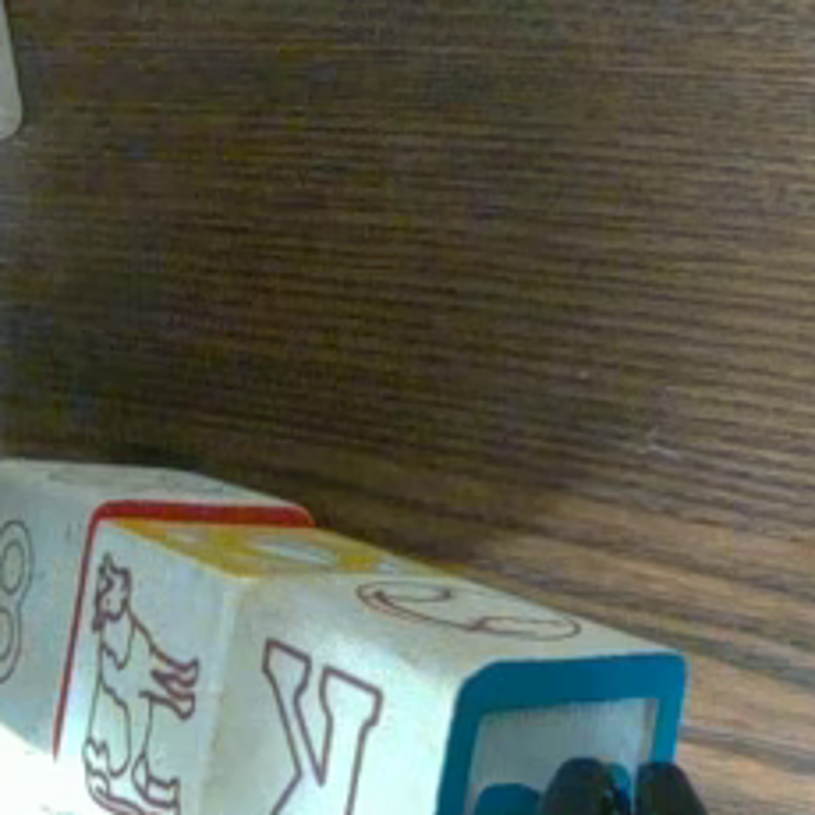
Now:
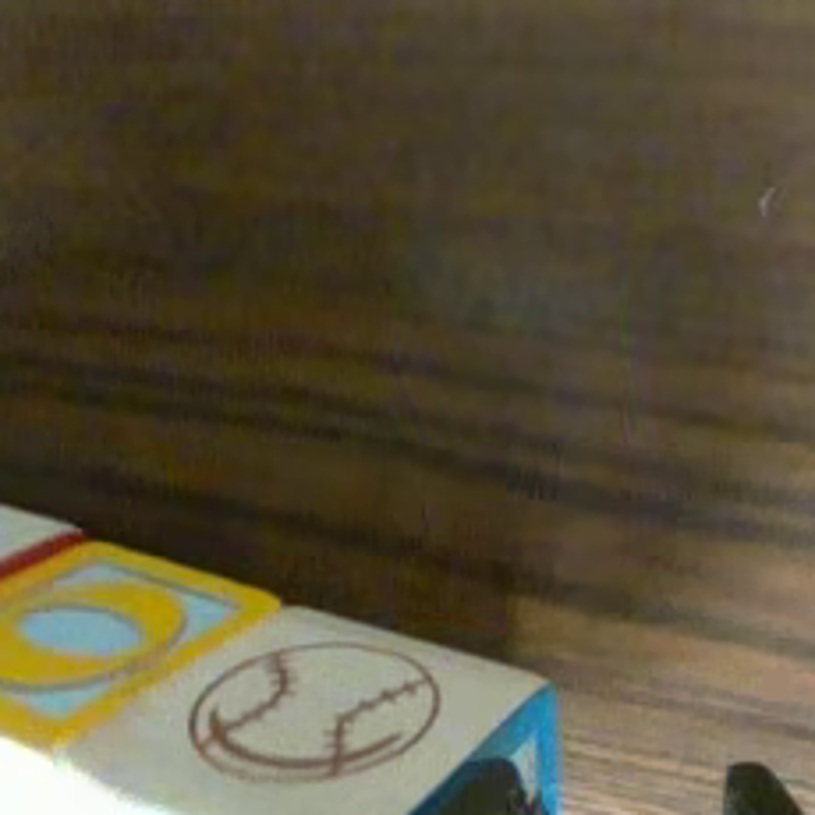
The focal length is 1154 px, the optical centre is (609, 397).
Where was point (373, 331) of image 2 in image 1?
[300, 462]
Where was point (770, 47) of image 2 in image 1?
[595, 272]
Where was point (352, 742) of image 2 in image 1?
moved
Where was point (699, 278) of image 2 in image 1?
[541, 433]
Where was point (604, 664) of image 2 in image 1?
hidden
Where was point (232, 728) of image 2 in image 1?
moved
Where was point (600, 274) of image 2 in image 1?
[470, 427]
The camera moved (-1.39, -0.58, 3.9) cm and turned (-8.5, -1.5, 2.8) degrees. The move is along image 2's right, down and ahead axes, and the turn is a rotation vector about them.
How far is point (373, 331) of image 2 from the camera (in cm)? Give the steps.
Match in image 1: (300, 462)
Lens distortion: small
With the camera's turn undone = (300, 462) rotated by (8.5, 1.5, -2.8) degrees = (331, 305)
Disparity in x = 331 - 373 = -42 px
Pixels from centre = 331 - 609 = -278 px
Depth = (focal length * move right - pixels from centre * move ahead) / disparity = (1154 * (-1.39) - (-278) * 3.9) / (-42) = (-1604.06 - (-1084.2)) / (-42) = -519.86 / (-42) = 12.4 cm
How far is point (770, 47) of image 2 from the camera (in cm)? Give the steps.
Match in image 1: (595, 272)
Lens distortion: small
With the camera's turn undone = (595, 272) rotated by (8.5, 1.5, -2.8) degrees = (615, 95)
Disparity in x = 615 - 770 = -155 px
Pixels from centre = 615 - 609 = 6 px
Depth = (focal length * move right - pixels from centre * move ahead) / disparity = (1154 * (-1.39) - 6 * 3.9) / (-155) = (-1604.06 - 23.4) / (-155) = -1627.46 / (-155) = 10.5 cm
